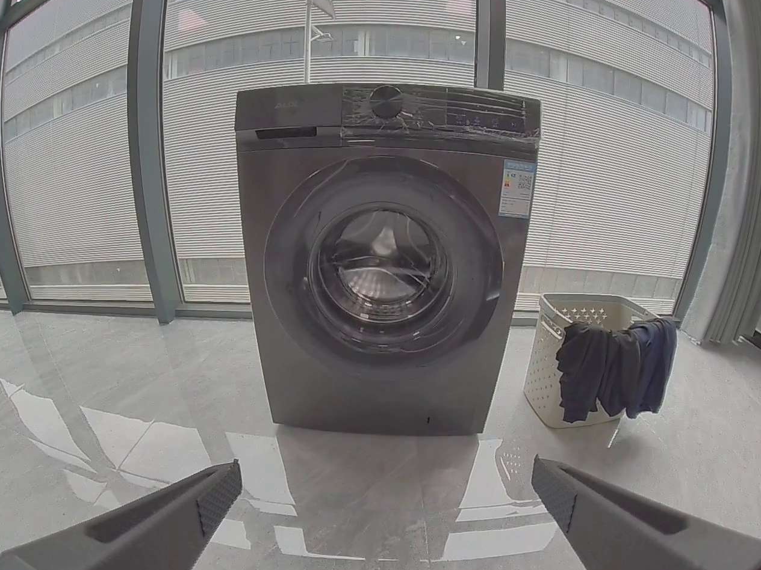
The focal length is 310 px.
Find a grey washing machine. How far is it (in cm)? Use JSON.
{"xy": [386, 202], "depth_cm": 56.8}
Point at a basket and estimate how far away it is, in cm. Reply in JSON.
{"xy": [607, 311], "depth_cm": 93.4}
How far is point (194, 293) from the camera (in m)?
1.488
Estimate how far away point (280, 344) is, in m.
0.711
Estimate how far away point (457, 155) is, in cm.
52.6
